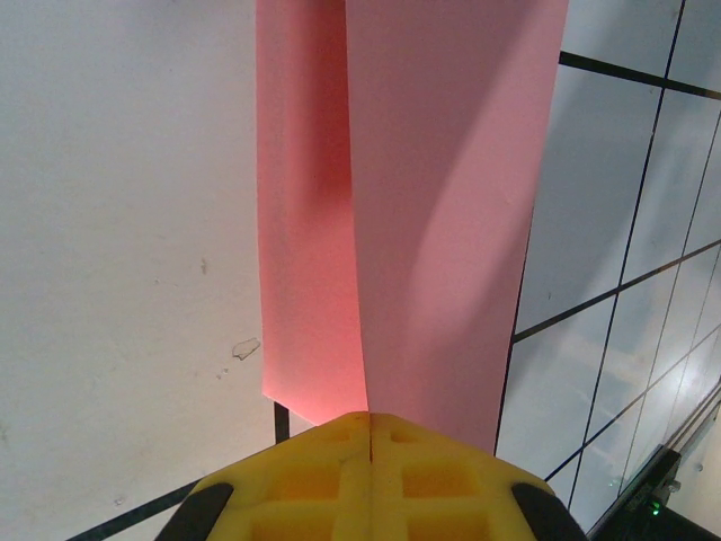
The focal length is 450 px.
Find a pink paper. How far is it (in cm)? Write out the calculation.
Location: (309, 292)
Edge pixels: (259, 213), (352, 208)
Apparent size = sqrt((352 - 259)^2 + (213 - 208)^2) = 93 px
Actual size: about 2.1 cm
Distance from the camera = focal length * actual size / apparent size = 450 * 2.1 / 93 = 10.2 cm
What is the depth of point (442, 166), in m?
0.117
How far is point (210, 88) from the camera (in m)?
0.078
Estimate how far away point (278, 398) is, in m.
0.105
